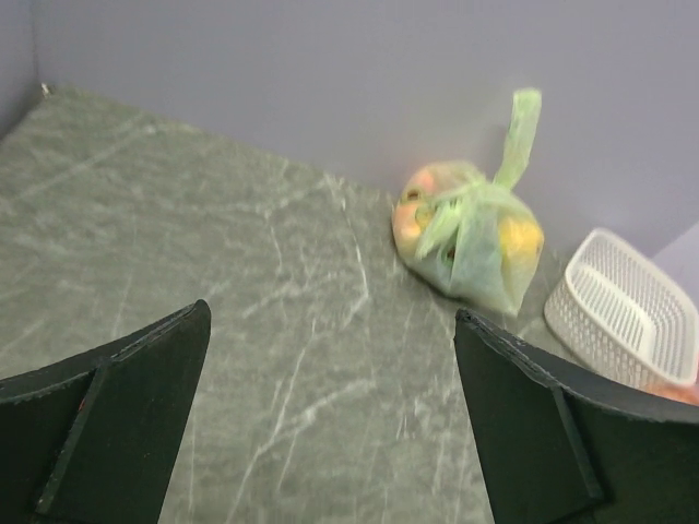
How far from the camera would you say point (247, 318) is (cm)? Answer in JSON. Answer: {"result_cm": 47.9}
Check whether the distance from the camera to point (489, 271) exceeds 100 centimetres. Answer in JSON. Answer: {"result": false}
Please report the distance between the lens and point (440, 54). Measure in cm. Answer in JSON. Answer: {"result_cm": 61.3}
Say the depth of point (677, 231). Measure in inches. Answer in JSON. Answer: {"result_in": 35.0}
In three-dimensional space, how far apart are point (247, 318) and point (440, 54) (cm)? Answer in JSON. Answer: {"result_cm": 46.0}
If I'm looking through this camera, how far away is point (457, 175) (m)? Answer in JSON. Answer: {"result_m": 0.686}
